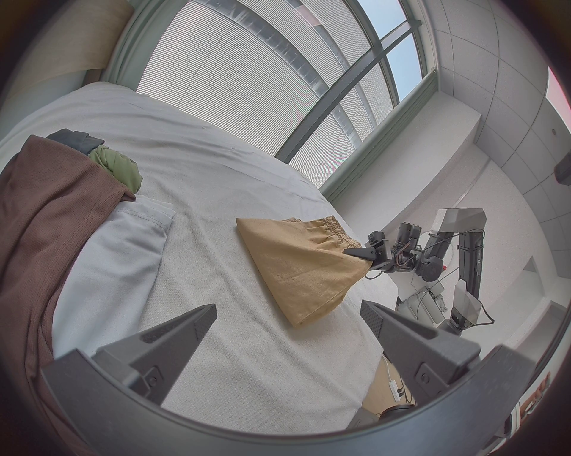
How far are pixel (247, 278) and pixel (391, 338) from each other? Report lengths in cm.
24.6 centimeters
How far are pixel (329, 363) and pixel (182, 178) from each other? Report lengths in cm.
50.9 centimeters
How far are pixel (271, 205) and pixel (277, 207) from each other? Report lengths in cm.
2.9 centimeters
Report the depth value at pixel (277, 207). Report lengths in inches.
22.0 inches
